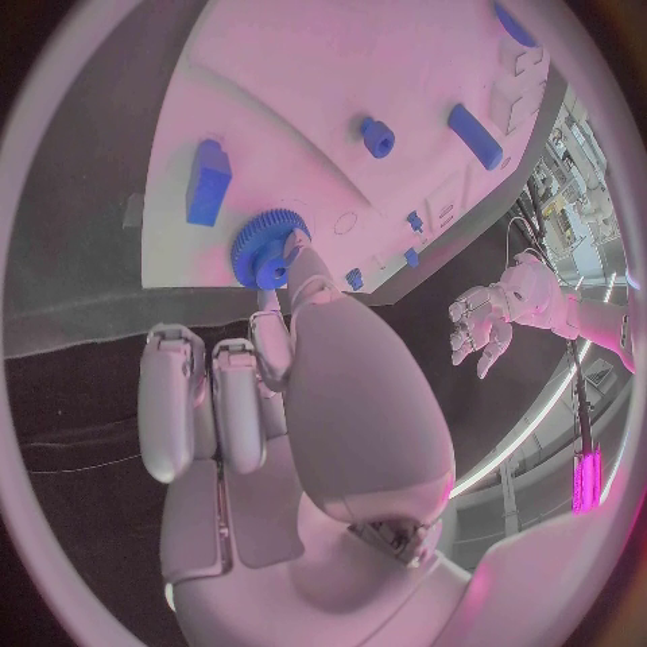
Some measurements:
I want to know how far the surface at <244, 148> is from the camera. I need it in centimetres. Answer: 6.5cm
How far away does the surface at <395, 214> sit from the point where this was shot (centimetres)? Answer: 17.2cm
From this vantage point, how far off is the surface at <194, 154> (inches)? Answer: 2.1in
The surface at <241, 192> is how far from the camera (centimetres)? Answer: 8.3cm
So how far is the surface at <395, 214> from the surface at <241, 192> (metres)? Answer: 0.157m
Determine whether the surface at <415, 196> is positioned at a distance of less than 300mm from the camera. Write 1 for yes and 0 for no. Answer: 1
